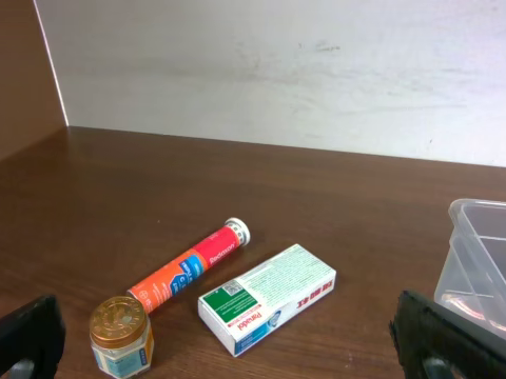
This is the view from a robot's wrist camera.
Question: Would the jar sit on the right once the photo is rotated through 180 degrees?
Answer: yes

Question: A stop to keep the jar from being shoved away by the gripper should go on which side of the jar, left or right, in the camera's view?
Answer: left

